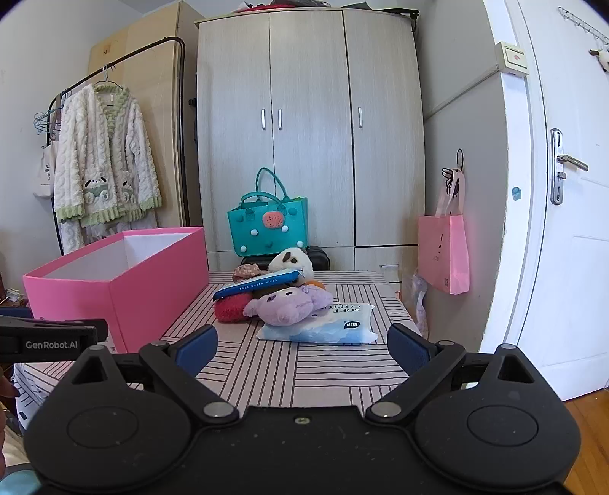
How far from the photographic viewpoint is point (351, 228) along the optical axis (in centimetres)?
128.9

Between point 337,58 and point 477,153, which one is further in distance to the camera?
point 337,58

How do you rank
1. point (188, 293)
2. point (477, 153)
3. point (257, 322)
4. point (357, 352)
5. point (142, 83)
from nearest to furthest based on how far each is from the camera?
point (357, 352) < point (257, 322) < point (188, 293) < point (477, 153) < point (142, 83)

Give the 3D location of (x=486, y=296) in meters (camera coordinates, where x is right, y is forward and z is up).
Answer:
(0.558, 0.723, -0.098)

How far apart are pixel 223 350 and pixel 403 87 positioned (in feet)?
4.352

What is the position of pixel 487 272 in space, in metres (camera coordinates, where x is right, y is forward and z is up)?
(0.556, 0.720, -0.026)

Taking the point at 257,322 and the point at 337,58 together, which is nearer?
the point at 257,322

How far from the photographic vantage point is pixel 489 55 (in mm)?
503

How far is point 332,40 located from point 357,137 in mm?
507

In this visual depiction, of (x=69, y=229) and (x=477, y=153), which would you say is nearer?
(x=477, y=153)

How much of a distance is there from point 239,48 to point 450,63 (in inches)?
36.61

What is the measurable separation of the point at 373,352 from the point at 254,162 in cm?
108.4

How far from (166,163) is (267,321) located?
4.234 ft

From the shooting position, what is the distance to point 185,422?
0.164 feet

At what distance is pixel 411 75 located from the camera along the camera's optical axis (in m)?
1.056

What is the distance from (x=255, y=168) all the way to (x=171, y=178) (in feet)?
1.553

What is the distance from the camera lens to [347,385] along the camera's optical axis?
0.264m

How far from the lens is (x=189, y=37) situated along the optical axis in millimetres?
1136

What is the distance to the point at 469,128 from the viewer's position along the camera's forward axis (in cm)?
76.0

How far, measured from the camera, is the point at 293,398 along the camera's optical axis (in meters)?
0.249

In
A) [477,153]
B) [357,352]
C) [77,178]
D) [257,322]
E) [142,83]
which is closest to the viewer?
[357,352]

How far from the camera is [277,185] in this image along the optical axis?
1.227 meters

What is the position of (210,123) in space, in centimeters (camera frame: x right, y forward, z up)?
(-41.6, 113.9, 64.5)
